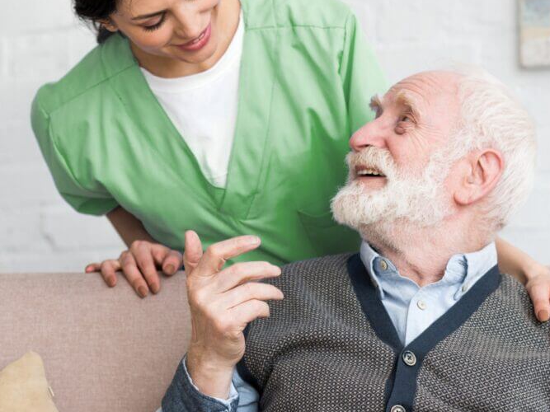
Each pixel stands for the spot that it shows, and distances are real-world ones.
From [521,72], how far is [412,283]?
96cm

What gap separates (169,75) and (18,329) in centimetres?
46

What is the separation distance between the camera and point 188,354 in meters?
1.35

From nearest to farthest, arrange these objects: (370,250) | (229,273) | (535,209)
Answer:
(229,273) < (370,250) < (535,209)

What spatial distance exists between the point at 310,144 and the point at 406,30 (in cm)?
75

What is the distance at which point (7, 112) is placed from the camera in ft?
8.66

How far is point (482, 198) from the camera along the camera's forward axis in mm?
1532

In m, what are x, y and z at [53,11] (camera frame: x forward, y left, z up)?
(2.61, 0.53, 0.47)

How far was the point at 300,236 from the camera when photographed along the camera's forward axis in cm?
174

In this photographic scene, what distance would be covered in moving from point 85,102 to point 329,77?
0.39 meters

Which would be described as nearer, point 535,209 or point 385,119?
point 385,119

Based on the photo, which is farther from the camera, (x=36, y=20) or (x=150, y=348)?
(x=36, y=20)

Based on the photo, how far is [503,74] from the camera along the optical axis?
2.31 m

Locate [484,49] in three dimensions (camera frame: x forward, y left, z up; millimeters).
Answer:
(2317, -438, 328)

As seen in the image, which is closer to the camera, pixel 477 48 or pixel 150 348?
pixel 150 348

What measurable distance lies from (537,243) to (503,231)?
8cm

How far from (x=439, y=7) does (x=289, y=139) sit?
2.60 feet

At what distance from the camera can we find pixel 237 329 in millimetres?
1267

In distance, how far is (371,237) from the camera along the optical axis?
1517mm

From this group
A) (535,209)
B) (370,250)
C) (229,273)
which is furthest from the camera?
(535,209)

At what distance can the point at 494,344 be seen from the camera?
54.8 inches

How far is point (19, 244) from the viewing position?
8.66 feet

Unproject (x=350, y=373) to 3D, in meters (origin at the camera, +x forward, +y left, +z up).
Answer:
(1.40, -0.10, -0.21)
